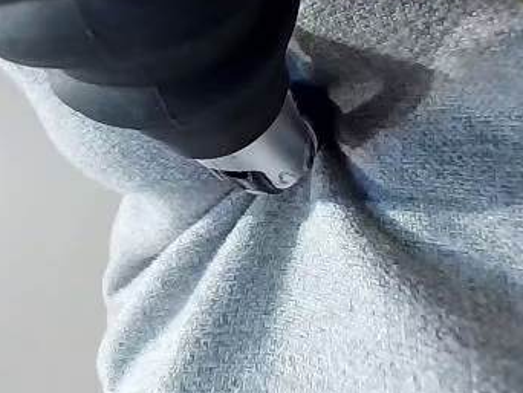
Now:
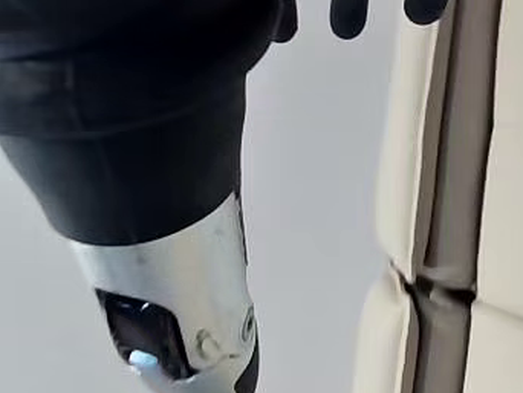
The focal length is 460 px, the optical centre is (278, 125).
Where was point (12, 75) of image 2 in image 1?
on the gripper
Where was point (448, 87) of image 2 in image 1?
hidden
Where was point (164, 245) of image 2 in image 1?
on the gripper
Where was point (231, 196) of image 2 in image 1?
on the gripper
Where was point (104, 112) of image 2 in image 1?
on the gripper
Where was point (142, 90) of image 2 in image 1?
on the gripper
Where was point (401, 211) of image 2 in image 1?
hidden
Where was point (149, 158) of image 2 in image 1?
on the gripper
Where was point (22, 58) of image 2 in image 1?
on the gripper
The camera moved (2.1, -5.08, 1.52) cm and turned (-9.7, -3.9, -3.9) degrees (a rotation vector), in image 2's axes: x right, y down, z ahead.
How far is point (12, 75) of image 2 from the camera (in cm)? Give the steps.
Match in image 1: it moves with the camera, so can't triangulate
Depth by eye ≈ 5.5 cm
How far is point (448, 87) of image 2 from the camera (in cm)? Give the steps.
Match in image 1: hidden, so can't triangulate
Depth by eye ≈ 63.1 cm
